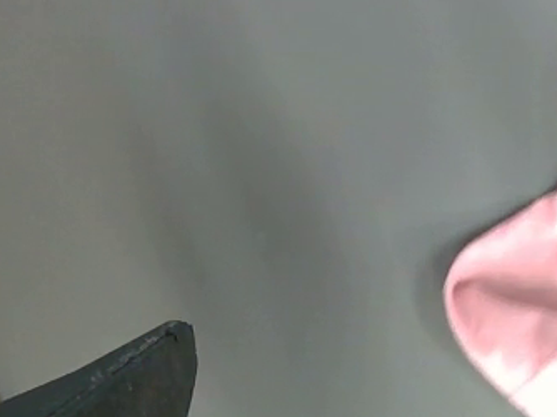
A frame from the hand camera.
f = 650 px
Estimate the camera's range to the spot at (394, 341). I need it in inches. No need to be exact. Say it as you would aloud.
Ten inches.
How far away from the viewer does the spot at (184, 154) sit in inches? No need to be exact. Say it as you would aloud.
Ten inches.
how far away is the spot at (517, 85) from the camera in this shot
I need it in inches. No need to be exact. Say it as you would aloud.
Nine inches.
